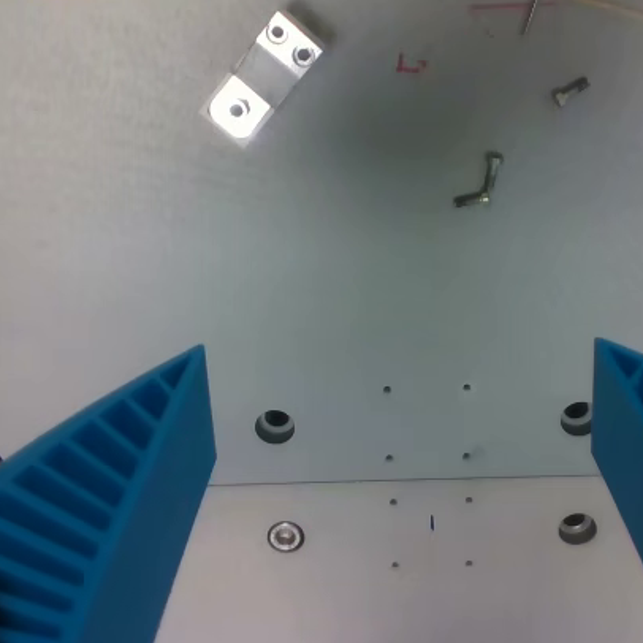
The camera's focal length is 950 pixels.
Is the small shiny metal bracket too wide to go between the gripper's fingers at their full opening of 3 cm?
No
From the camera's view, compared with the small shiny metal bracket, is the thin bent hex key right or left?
Right
